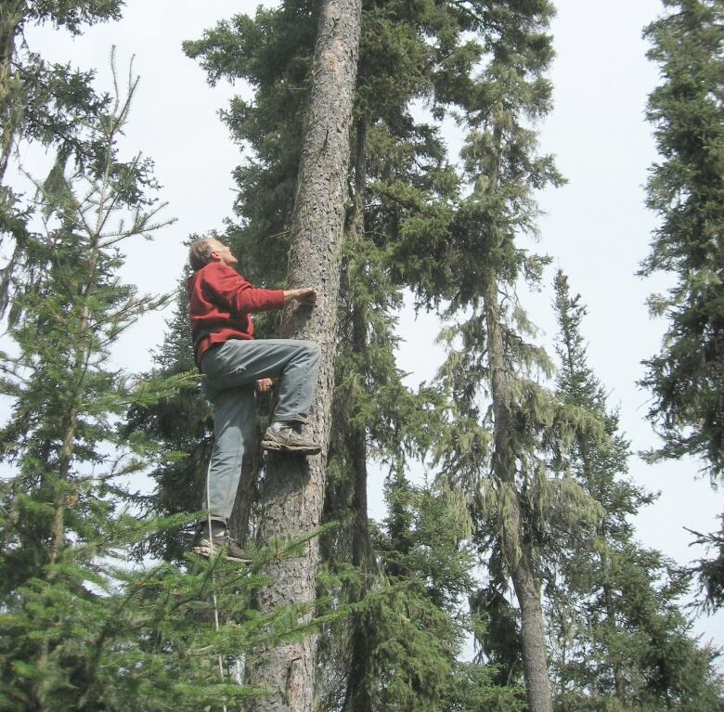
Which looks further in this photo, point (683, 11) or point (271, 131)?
point (683, 11)

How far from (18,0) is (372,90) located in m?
4.68

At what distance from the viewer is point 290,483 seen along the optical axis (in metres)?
4.43

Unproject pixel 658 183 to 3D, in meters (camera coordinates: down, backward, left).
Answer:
(-2.93, -11.91, -5.03)

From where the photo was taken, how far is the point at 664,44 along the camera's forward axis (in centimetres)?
1243

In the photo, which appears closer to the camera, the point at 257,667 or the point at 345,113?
the point at 257,667

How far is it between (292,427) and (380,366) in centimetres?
388

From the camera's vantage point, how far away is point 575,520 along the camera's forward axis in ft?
44.9

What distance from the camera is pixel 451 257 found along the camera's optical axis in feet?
32.0

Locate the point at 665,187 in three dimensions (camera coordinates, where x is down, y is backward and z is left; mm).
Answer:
(-2832, -11844, -5124)

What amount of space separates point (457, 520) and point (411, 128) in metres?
6.89

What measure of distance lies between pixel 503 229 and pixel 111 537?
743cm

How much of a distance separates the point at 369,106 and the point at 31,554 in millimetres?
7296

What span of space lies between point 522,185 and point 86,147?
9.11m

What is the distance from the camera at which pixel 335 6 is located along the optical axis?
6508mm

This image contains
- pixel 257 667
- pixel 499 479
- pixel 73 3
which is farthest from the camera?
pixel 499 479

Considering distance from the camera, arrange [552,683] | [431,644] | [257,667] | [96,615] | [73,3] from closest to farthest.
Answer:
[96,615] < [257,667] < [431,644] < [73,3] < [552,683]

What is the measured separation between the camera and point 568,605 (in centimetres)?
1413

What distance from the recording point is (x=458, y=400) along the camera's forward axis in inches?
601

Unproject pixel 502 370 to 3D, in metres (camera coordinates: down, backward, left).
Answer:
(0.32, -15.04, -3.01)

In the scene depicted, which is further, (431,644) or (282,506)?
(431,644)

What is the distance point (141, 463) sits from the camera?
4184 mm

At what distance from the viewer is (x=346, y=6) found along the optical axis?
21.5 ft
